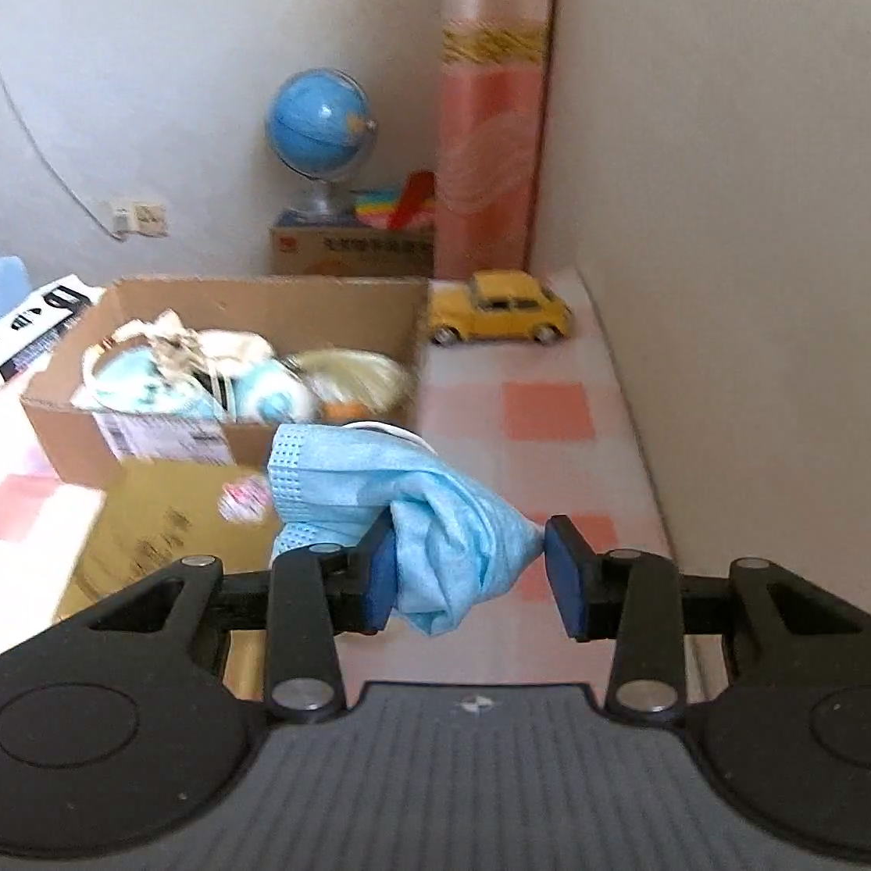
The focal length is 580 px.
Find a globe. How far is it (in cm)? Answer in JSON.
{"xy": [321, 129], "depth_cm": 94.9}
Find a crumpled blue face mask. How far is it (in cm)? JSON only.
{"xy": [402, 504], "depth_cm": 13.3}
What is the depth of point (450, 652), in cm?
23.8
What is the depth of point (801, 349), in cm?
18.6
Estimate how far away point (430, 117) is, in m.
1.130
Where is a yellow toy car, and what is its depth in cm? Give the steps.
Pixel: (497, 317)
Edges: (498, 270), (499, 341)
Size in the image = √((499 − 498)² + (341 − 270)²) = 71 px
True size ≈ 5.3 cm
Distance from the camera = focal length × true size ÷ size in the image = 580 × 5.3 ÷ 71 = 43.3 cm
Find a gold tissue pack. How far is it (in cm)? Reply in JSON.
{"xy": [160, 542], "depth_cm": 20.2}
